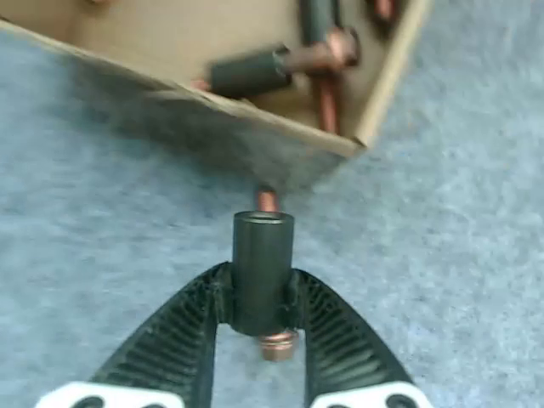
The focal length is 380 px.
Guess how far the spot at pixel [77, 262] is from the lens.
roughly 0.189 m
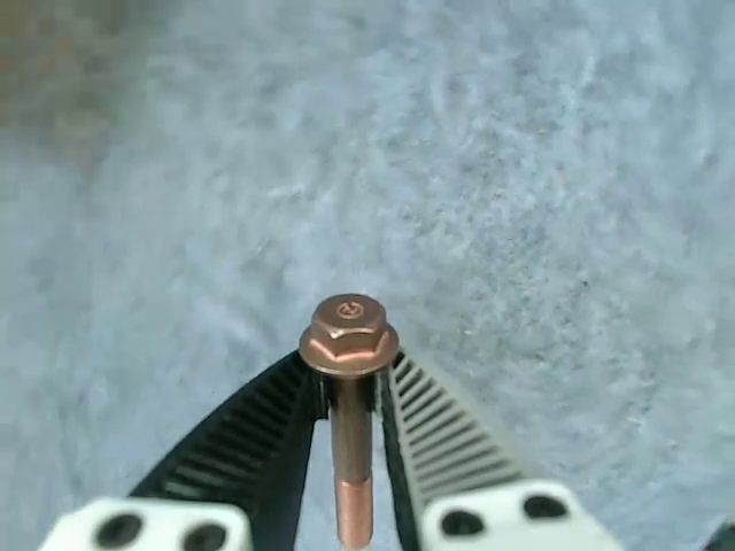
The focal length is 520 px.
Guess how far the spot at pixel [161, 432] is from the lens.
roughly 0.164 m
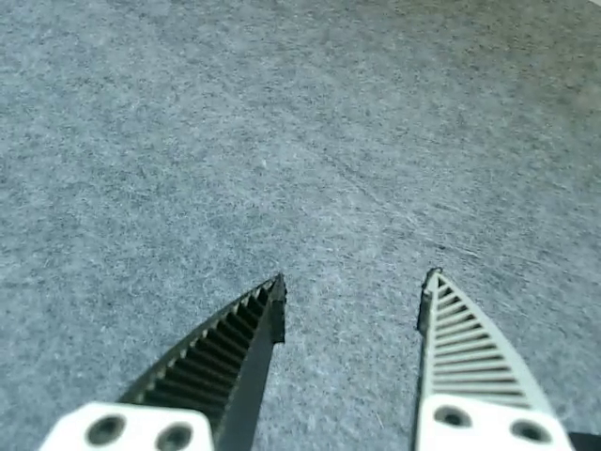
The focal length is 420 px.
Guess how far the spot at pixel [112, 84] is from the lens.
roughly 0.269 m
